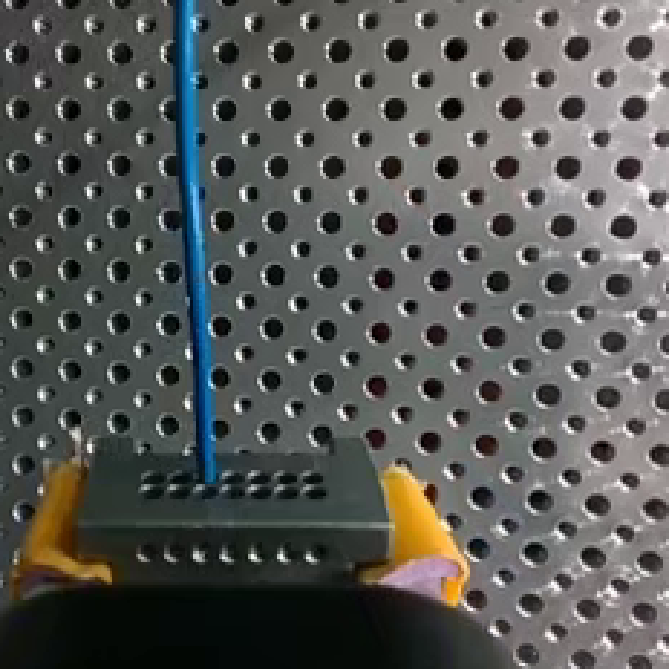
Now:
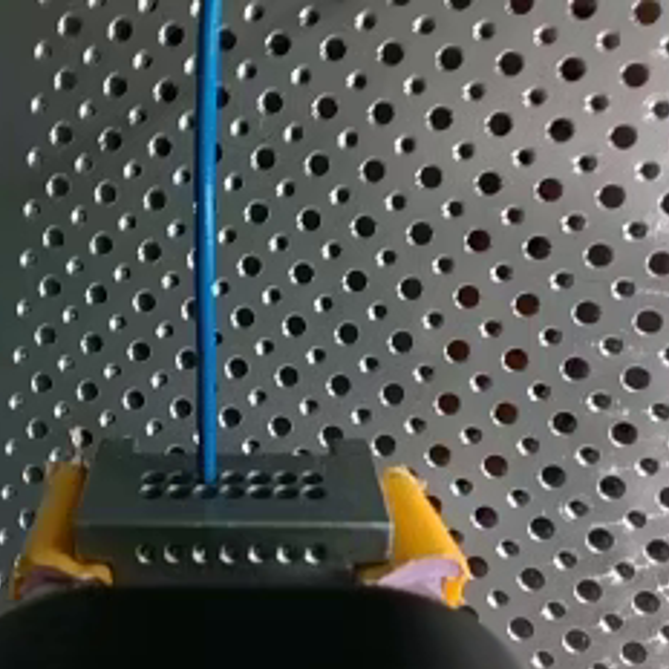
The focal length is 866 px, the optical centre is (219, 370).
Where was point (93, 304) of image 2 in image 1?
[20, 377]
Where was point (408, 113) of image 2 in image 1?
[303, 164]
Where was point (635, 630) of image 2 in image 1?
[583, 637]
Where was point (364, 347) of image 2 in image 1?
[290, 392]
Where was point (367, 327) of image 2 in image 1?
[291, 372]
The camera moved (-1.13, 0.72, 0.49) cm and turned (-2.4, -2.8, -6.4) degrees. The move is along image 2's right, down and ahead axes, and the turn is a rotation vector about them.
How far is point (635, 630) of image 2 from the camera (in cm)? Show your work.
In image 1: (583, 637)
Lens distortion: small
Without the rotation = (583, 637) rotated by (2.4, 2.8, 6.4) degrees = (598, 644)
Parallax in x = 598 − 635 = -37 px
Pixels from centre = 598 − 219 = 379 px
Depth = (focal length × move right − pixels from centre × move ahead) / parallax = (866 × (-1.13) − 379 × 0.49) / (-37) = (-978.58 − 185.71) / (-37) = -1164.29 / (-37) = 31.5 cm
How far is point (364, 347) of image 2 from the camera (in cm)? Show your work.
In image 1: (290, 392)
Lens distortion: small
Without the rotation = (290, 392) rotated by (2.4, 2.8, 6.4) degrees = (332, 366)
Parallax in x = 332 − 364 = -32 px
Pixels from centre = 332 − 219 = 113 px
Depth = (focal length × move right − pixels from centre × move ahead) / parallax = (866 × (-1.13) − 113 × 0.49) / (-32) = (-978.58 − 55.37) / (-32) = -1033.95 / (-32) = 32.3 cm
